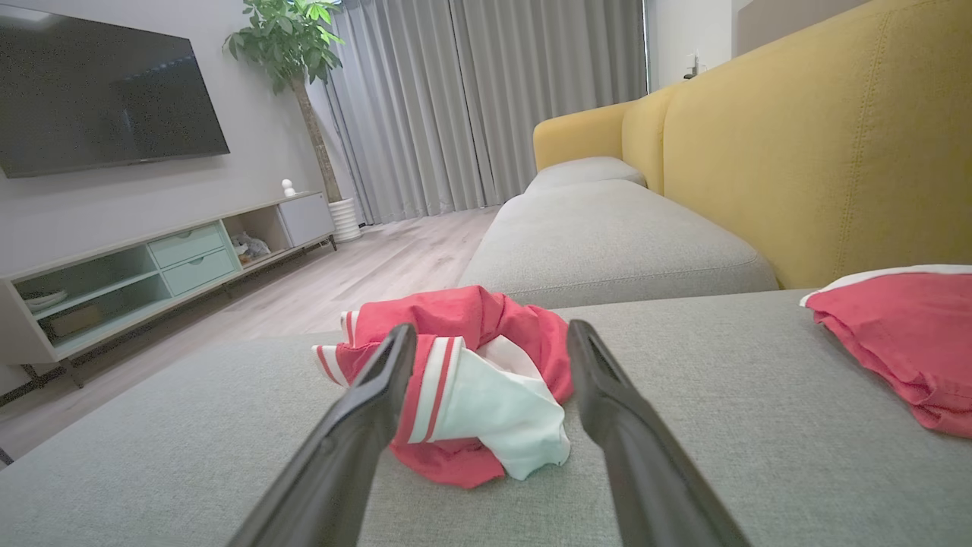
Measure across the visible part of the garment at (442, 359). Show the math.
Real size ≈ 12.8 cm
Edge pixels: (433, 291), (460, 485)
Size in pixels = √((460 − 433)² + (485 − 291)²) = 196 px
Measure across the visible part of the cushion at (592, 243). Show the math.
Real size ≈ 51.5 cm
Edge pixels: (474, 253), (727, 232)
Size in pixels = √((727 − 474)² + (253 − 232)²) = 254 px
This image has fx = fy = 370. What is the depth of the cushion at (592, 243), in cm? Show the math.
Depth = focal length × real size ÷ size in pixels = 370 × 51.5 ÷ 254 = 75.0 cm
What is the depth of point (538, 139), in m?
2.752
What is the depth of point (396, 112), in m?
3.607
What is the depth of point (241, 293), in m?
2.402
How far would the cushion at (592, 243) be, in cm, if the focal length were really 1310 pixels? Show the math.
Depth = focal length × real size ÷ size in pixels = 1310 × 51.5 ÷ 254 = 265.6 cm
